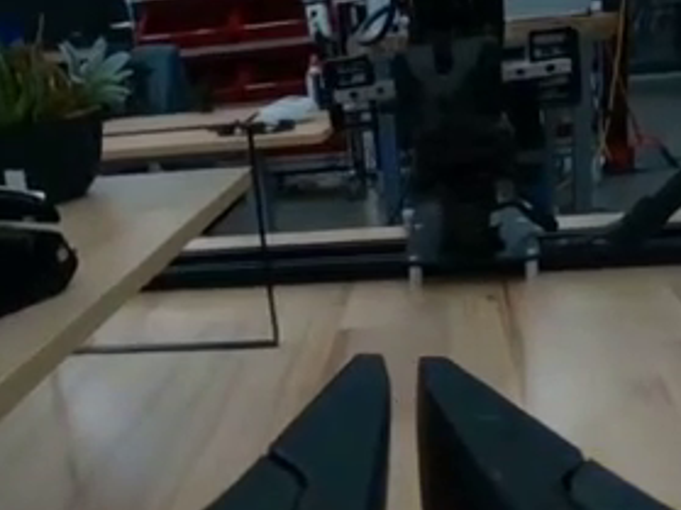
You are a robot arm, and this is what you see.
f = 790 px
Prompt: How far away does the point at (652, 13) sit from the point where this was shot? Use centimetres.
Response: ~453.0 cm

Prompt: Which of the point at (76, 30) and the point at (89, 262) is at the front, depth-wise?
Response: The point at (89, 262)

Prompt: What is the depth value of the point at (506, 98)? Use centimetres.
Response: ~57.2 cm

